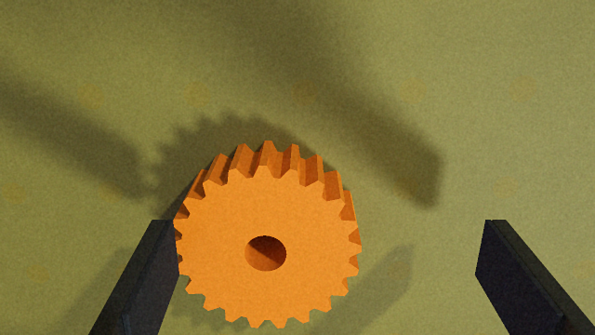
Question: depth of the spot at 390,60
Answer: 0.131 metres

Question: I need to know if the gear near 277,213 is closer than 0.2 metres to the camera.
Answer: yes

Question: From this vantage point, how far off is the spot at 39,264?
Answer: 0.161 metres

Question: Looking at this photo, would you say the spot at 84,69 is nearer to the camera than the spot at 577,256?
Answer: yes

